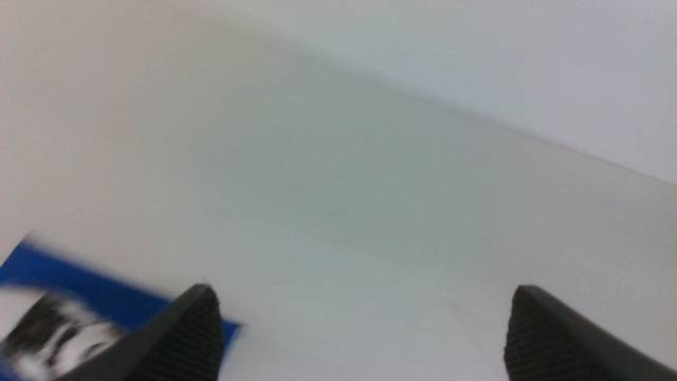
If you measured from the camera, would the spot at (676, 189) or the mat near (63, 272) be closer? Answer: The mat near (63, 272).
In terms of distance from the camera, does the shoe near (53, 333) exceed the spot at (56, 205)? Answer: Nope.
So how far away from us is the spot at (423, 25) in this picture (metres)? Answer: 0.474 m.
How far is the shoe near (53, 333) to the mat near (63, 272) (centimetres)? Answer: 8.4 cm.
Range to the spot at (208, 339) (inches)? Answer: 4.3 in.
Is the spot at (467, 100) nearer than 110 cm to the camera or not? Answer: Yep.
